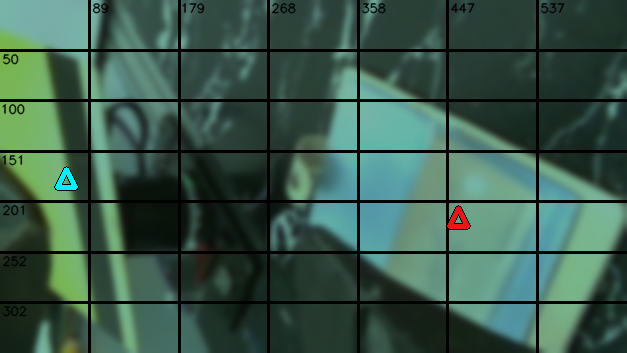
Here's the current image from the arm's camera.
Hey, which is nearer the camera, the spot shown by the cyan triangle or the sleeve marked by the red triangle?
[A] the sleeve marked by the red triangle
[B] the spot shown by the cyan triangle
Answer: [B]
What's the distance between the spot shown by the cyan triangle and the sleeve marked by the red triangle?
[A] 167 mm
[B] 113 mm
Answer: [A]
